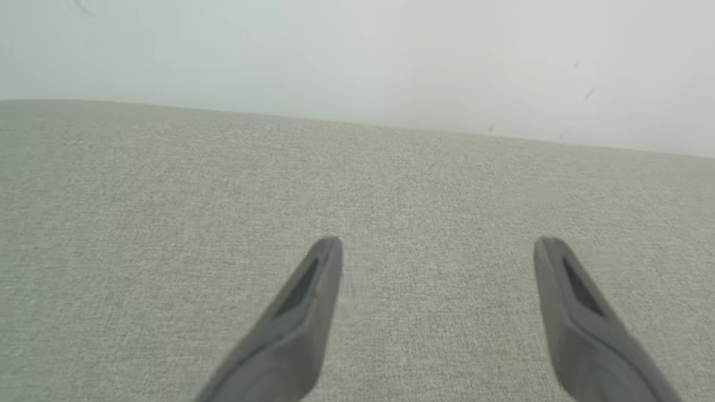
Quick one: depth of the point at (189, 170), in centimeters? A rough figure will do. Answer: The z-distance from the camera to the point at (189, 170) is 33cm.
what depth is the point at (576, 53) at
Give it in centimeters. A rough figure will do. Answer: In this image, the depth of the point at (576, 53) is roughly 54cm.
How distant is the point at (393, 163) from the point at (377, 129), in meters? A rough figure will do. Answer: A string stretched from the point at (377, 129) to the point at (393, 163) would measure 0.07m.
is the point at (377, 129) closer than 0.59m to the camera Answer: yes
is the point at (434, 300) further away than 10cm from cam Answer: yes
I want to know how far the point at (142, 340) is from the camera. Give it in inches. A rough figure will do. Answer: The point at (142, 340) lies at roughly 9in from the camera.
